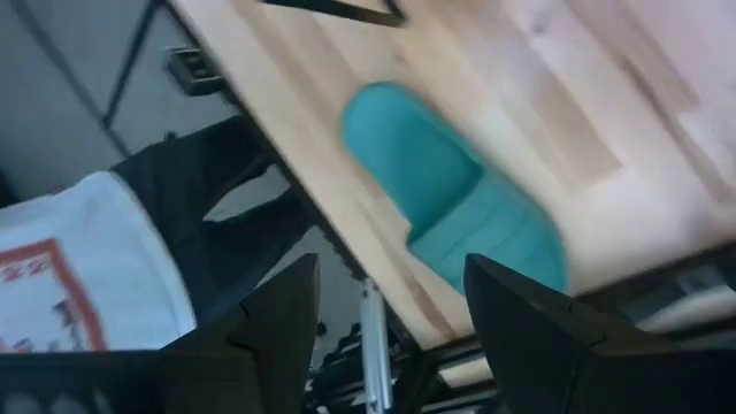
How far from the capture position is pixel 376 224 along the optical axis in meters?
0.419

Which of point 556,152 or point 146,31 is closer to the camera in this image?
point 556,152

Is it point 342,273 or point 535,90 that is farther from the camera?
point 342,273

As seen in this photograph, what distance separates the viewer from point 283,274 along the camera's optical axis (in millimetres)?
90

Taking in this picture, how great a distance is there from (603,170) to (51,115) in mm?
3171

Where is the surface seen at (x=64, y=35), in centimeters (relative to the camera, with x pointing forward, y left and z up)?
(206.1, 167.5, 94.0)

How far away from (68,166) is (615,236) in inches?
124.86

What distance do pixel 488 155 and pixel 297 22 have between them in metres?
0.237

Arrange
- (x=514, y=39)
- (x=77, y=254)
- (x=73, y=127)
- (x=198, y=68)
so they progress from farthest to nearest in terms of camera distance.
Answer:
1. (x=73, y=127)
2. (x=77, y=254)
3. (x=198, y=68)
4. (x=514, y=39)

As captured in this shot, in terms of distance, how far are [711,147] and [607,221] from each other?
83 millimetres

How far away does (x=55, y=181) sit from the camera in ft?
8.825

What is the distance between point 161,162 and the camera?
2.180ft

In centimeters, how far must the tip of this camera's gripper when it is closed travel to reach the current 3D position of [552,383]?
5.0

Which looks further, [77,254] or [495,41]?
[77,254]

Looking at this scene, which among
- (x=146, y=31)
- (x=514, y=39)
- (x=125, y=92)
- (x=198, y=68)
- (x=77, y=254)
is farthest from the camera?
(x=125, y=92)

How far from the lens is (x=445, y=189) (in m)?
0.337

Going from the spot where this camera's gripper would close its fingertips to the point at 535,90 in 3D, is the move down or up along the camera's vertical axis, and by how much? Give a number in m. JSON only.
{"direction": "up", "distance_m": 0.111}

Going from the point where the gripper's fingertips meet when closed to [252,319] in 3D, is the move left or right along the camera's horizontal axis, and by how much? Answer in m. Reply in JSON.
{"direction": "left", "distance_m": 0.031}

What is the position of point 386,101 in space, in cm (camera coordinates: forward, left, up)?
(33.3, -1.9, 9.1)

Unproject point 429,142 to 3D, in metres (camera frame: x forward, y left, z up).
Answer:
(0.333, -0.057, 0.055)

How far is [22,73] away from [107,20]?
3.737 feet

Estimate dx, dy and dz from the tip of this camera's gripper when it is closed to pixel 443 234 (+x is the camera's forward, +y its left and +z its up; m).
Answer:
(0.199, -0.053, -0.006)

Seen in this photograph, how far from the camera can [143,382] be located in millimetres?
36

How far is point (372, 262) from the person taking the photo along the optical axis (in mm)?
440

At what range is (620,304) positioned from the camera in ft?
0.934

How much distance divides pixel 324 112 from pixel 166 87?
1729 mm

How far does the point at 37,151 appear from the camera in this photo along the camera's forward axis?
2.692m
